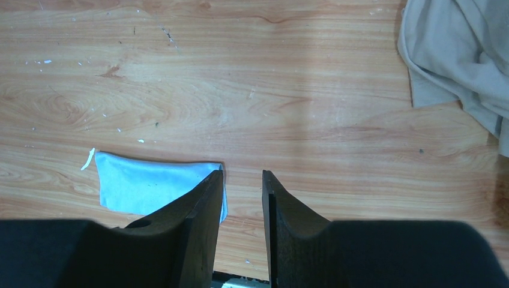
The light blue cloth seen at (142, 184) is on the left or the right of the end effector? Left.
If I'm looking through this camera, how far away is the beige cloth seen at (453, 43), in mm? 171 mm.
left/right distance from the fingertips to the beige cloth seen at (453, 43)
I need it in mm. 140 mm right.
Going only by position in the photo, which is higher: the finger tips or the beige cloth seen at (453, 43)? The beige cloth seen at (453, 43).
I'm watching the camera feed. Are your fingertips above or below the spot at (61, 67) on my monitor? Below.
